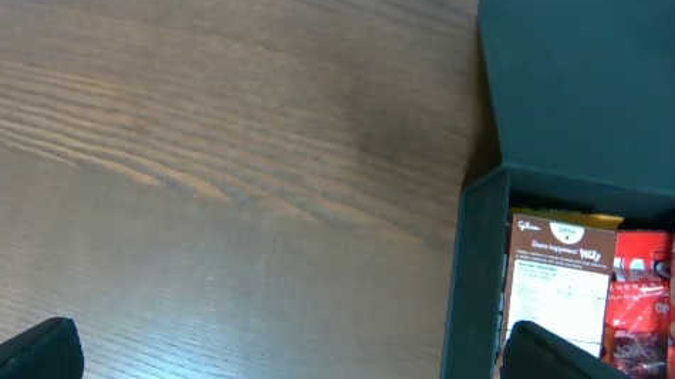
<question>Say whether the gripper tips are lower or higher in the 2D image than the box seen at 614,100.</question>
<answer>In the 2D image, the gripper tips appear lower than the box seen at 614,100.</answer>
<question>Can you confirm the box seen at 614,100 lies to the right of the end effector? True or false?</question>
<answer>true</answer>
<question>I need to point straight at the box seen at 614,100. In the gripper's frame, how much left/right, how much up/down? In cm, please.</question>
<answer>Move the gripper 25.2 centimeters right and 2.7 centimeters down.</answer>
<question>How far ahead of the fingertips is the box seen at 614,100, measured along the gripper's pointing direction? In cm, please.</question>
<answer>Roughly 27.4 centimeters ahead of the tips.</answer>
